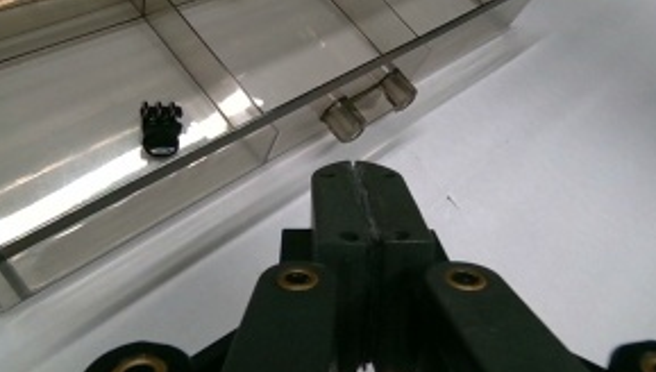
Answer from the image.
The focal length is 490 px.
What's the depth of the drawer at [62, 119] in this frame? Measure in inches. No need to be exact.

I'd say 5 inches.

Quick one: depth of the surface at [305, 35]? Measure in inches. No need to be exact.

That's 7 inches.

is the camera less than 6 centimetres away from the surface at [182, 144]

no

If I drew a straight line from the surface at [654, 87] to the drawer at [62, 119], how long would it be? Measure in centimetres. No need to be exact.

About 26 centimetres apart.

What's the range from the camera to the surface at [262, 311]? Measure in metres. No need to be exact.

Looks like 0.06 metres.

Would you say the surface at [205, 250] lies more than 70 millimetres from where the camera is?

yes

